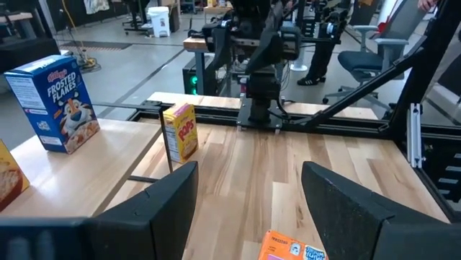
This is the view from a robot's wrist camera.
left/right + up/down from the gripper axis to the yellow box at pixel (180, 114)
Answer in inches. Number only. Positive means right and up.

[-4.8, -3.1]

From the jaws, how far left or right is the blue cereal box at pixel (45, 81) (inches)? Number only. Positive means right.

-9.7

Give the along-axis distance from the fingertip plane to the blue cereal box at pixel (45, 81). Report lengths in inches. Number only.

7.8

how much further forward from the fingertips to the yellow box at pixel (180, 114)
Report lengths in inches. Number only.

15.1

